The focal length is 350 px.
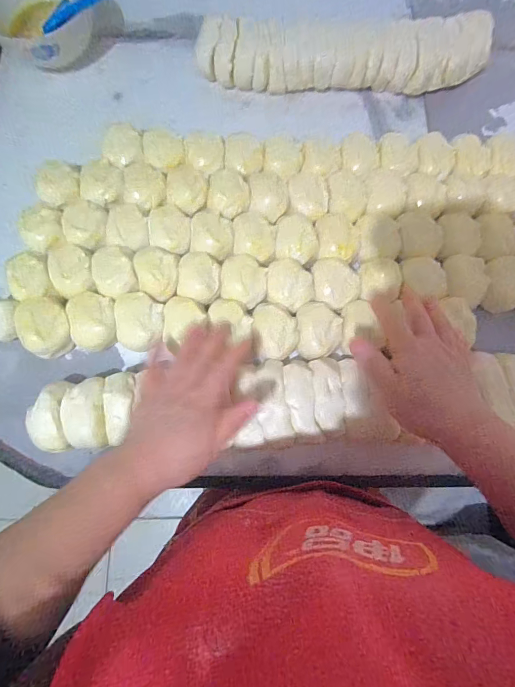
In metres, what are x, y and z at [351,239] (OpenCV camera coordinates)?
(0.109, -0.120, 0.408)

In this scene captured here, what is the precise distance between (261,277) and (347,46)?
323mm

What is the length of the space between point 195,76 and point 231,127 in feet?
0.404

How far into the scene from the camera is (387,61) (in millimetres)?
460

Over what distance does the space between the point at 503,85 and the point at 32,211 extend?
651 millimetres

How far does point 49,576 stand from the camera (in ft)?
0.705

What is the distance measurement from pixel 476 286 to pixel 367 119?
0.274 m

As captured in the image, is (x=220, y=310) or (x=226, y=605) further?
(x=220, y=310)

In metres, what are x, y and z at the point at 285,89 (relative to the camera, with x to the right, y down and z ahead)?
(0.038, -0.346, 0.482)

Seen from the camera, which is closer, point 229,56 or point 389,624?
point 389,624

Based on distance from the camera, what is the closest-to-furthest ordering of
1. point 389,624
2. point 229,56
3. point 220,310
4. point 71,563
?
point 389,624, point 71,563, point 220,310, point 229,56

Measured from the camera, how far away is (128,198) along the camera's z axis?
41.3 centimetres

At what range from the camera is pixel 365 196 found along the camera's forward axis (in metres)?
0.425

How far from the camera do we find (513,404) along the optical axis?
36.3 cm

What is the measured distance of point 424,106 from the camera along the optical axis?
49.6cm

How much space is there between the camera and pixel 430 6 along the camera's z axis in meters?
0.544

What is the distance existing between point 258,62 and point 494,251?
375mm

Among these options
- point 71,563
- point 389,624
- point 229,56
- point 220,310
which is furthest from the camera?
point 229,56

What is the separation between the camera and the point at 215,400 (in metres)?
0.311

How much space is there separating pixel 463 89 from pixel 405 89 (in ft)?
0.287

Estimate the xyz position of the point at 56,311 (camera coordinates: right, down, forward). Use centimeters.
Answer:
(-21.6, -3.4, 38.2)

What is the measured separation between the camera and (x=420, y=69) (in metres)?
0.465

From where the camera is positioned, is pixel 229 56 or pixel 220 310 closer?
pixel 220 310
